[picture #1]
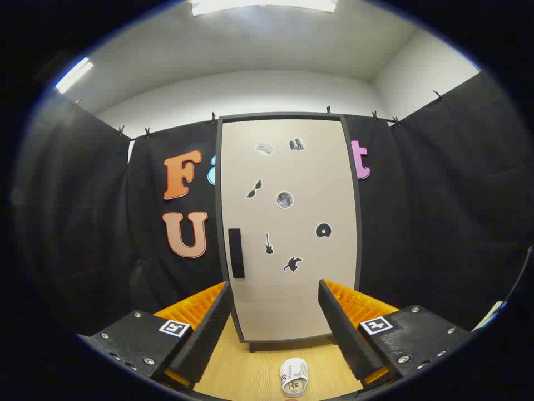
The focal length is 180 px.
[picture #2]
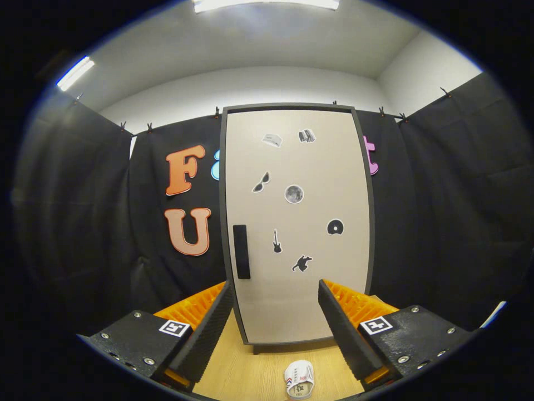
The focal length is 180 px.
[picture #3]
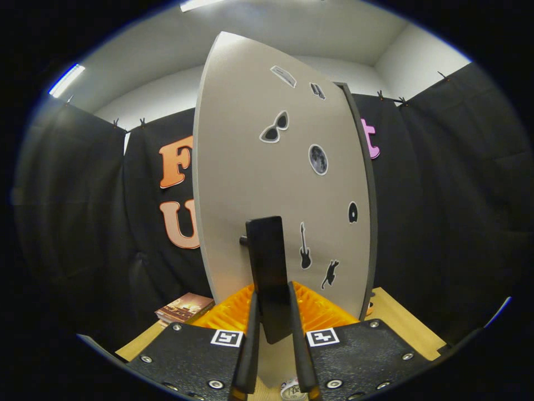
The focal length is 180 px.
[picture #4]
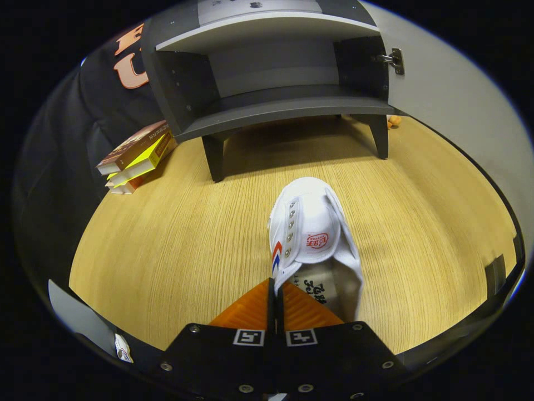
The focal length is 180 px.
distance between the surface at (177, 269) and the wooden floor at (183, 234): 6 cm
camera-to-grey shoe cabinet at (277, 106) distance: 24 cm
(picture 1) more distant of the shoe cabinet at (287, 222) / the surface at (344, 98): the surface at (344, 98)
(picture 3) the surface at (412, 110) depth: 72 cm
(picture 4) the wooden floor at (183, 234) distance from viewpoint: 25 cm
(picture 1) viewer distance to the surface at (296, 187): 45 cm
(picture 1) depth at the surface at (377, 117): 111 cm
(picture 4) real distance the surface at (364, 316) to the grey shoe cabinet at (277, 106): 33 cm
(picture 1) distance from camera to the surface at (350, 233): 43 cm
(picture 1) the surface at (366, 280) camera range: 90 cm
